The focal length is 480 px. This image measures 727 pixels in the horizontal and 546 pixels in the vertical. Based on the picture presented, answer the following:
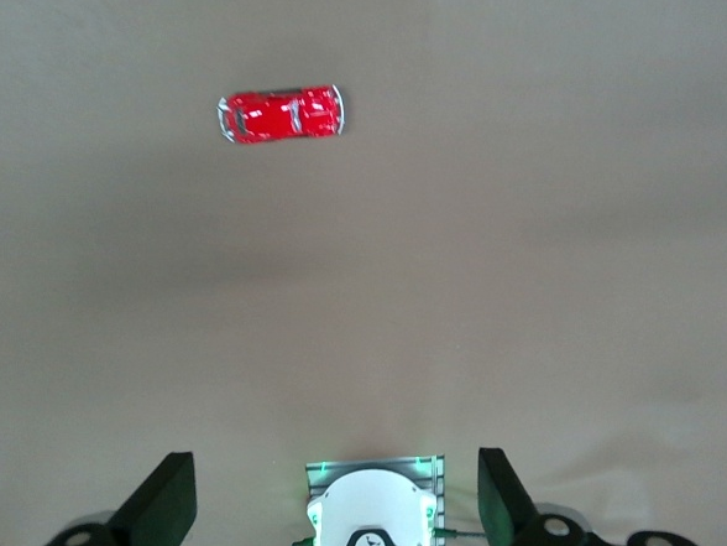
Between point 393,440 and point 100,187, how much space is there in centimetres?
46.7

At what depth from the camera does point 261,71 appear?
446 millimetres

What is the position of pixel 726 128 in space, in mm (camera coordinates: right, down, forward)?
(362, -144, 470)

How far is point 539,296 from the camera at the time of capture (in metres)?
0.55

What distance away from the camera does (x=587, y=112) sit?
0.46 metres

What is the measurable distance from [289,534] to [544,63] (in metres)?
0.72

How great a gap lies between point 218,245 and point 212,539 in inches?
19.37

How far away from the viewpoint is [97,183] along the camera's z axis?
489mm

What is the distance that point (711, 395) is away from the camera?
2.027 feet

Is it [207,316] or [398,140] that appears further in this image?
[207,316]

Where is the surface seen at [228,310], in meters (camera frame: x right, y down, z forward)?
(-0.156, 0.043, 0.554)

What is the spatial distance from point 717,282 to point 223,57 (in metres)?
0.59

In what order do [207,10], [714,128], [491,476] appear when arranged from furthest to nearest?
[714,128] > [207,10] > [491,476]

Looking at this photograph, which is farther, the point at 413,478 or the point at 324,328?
the point at 413,478

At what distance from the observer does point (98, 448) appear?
2.115 ft

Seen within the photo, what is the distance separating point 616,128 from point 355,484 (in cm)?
53.9

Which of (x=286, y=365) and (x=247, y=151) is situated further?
(x=286, y=365)

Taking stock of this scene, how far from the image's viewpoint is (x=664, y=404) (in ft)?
2.04

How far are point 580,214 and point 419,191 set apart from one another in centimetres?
17.6

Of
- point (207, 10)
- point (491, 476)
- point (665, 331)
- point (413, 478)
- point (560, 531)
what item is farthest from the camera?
point (413, 478)

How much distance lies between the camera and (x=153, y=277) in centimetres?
53.6

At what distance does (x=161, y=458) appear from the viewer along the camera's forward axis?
0.66 metres

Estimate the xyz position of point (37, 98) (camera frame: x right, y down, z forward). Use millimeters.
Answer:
(-307, -164, 453)
